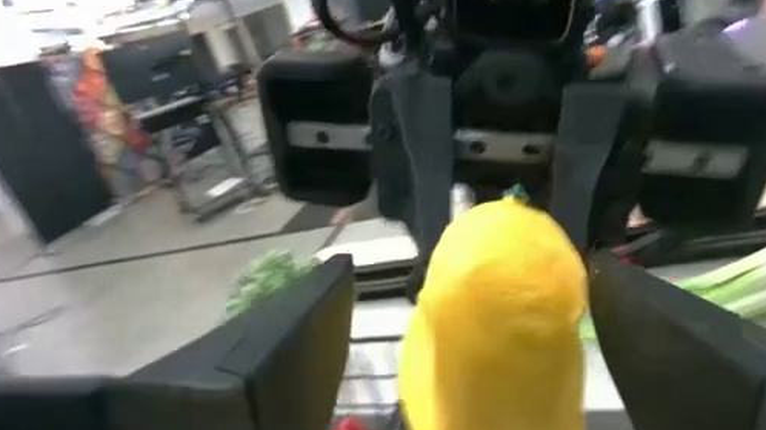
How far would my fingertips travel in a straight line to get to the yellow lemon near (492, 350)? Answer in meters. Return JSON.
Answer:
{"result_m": 0.017}
